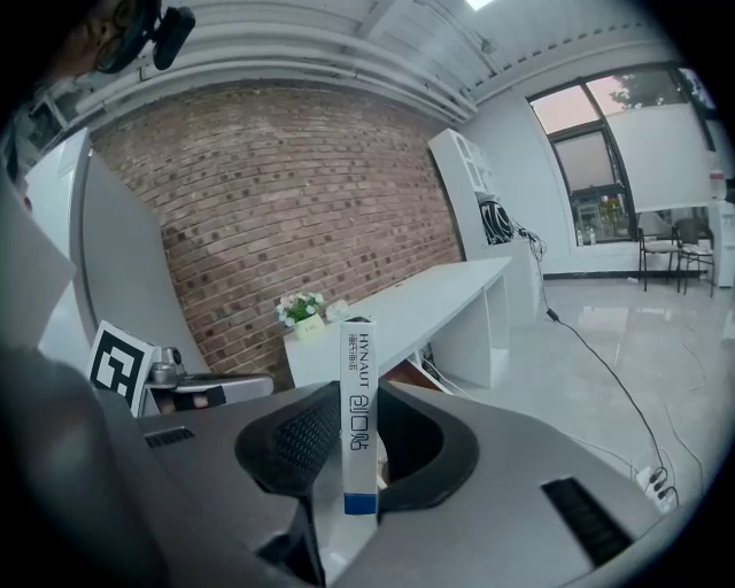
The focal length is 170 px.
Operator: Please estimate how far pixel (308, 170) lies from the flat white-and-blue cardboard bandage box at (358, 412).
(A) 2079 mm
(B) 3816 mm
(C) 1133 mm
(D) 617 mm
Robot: C
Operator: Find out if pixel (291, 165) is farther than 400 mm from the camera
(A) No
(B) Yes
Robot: B
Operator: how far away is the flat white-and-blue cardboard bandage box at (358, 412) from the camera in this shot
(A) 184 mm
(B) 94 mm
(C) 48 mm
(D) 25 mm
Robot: B
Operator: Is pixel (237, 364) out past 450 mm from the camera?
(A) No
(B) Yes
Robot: B
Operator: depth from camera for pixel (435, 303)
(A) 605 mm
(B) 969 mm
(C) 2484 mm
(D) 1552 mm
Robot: A
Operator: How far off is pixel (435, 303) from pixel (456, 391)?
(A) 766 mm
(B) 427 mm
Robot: A
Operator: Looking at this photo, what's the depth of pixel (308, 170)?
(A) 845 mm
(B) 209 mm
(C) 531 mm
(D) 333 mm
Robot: A
